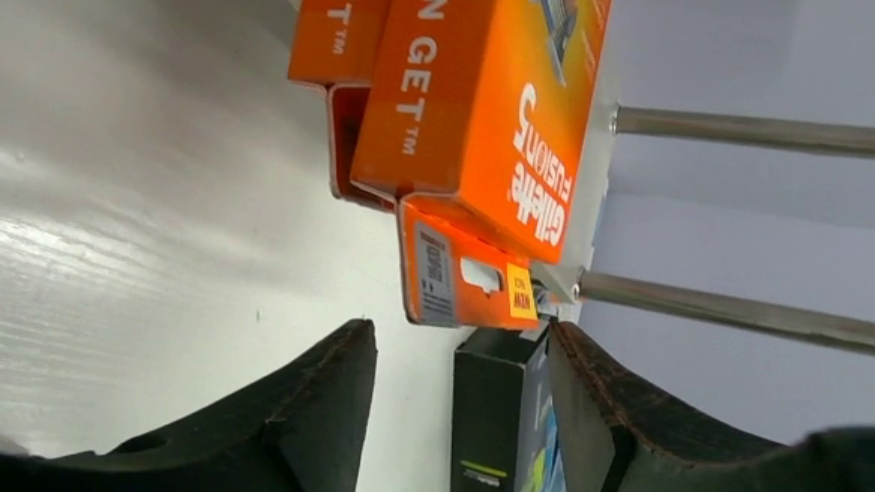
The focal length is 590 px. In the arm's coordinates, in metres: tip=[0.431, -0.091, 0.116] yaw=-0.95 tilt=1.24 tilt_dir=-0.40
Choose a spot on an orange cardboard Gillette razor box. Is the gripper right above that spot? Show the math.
Orange cardboard Gillette razor box: pixel (475, 120)
Going straight down, the gripper lands at: (164, 274)
Error right in the image ≈ -0.018 m, after correcting for the viewing angle (in raw pixels, the point is right of the landing spot)
Error up in the image ≈ 0.054 m
Image right, in the arm's axes = (cos(yaw), sin(yaw)) = (cos(-0.95), sin(-0.95)) = (0.582, -0.813)
Image up, in the arm's axes = (-sin(yaw), cos(yaw)) = (0.813, 0.582)
Move = error right × image right + error up × image up = -0.018 × (0.582, -0.813) + 0.054 × (0.813, 0.582) = (0.033, 0.046) m
New position = tip + move = (0.431, -0.091) + (0.033, 0.046) = (0.464, -0.045) m
Length of the move = √(0.033² + 0.046²) = 0.057 m
Lined up (within 0.02 m)? 0.057 ≥ 0.02, so no
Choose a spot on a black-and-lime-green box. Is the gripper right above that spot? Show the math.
Black-and-lime-green box: pixel (502, 383)
Going straight down, the gripper lands at: (164, 274)
Error right in the image ≈ 0.228 m
Error up in the image ≈ -0.170 m
Image right, in the arm's axes = (cos(yaw), sin(yaw)) = (cos(-0.95), sin(-0.95)) = (0.582, -0.813)
Image up, in the arm's axes = (-sin(yaw), cos(yaw)) = (0.813, 0.582)
Move = error right × image right + error up × image up = 0.228 × (0.582, -0.813) + (-0.170) × (0.813, 0.582) = (-0.006, -0.284) m
New position = tip + move = (0.431, -0.091) + (-0.006, -0.284) = (0.425, -0.375) m
Length of the move = √((-0.006)² + (-0.284)²) = 0.284 m
Lined up (within 0.02 m)? 0.284 ≥ 0.02, so no
